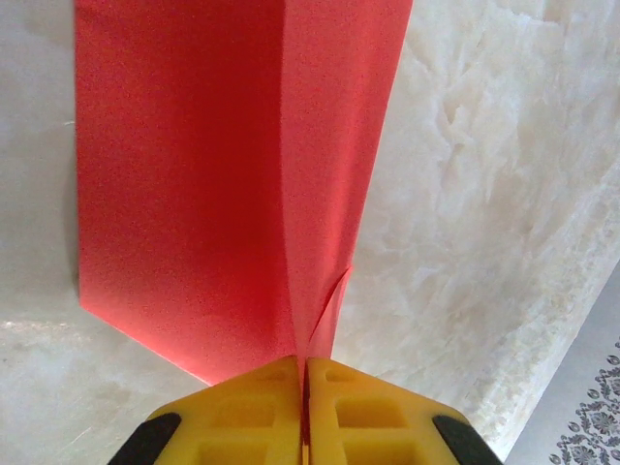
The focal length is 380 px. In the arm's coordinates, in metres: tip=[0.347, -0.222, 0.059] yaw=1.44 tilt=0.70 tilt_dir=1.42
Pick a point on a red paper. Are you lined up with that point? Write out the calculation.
Red paper: pixel (185, 173)
Where the gripper would land if lowered straight down: (231, 304)
Gap right in the image: about -0.008 m
Gap up in the image: about 0.043 m
Image right, in the arm's axes = (cos(yaw), sin(yaw)) = (cos(1.44), sin(1.44)) = (0.130, 0.991)
Image up, in the arm's axes = (-sin(yaw), cos(yaw)) = (-0.991, 0.130)
Move = gap right * image right + gap up * image up = -0.008 * (0.130, 0.991) + 0.043 * (-0.991, 0.130) = (-0.044, -0.002) m
New position = tip + move = (0.347, -0.222) + (-0.044, -0.002) = (0.303, -0.224) m
Distance to move = sqrt((-0.044)^2 + (-0.002)^2) = 0.044 m
Lined up (within 0.02 m)? 0.044 >= 0.02, so no
